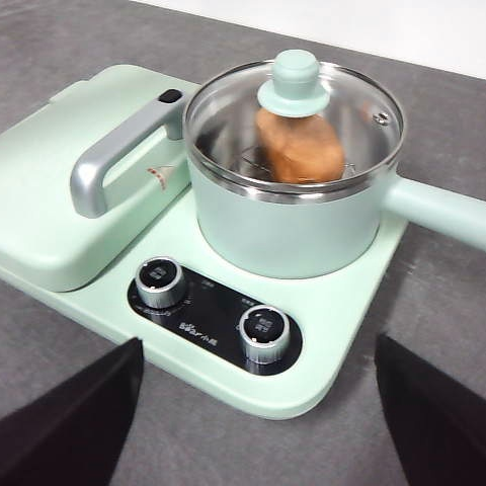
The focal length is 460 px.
Prompt: Robot, is the potato at [298, 148] under 400 mm from your finger tips?
Response: yes

Prompt: how much to move the arm left or right and up or down so it lines up with the lid at [373, 116]
Response: 83 mm to the right, then 36 mm up

Prompt: how far in front of the tool tip is the small steamer at [296, 232], along the approach
Response: ~185 mm

Prompt: What forward distance along the tool axis separates the fingertips from the flat griddle cover at [21, 204]?
Response: ~236 mm

Prompt: lateral offset of the small steamer at [296, 232] from the gripper fingers?
Response: 25 mm to the right

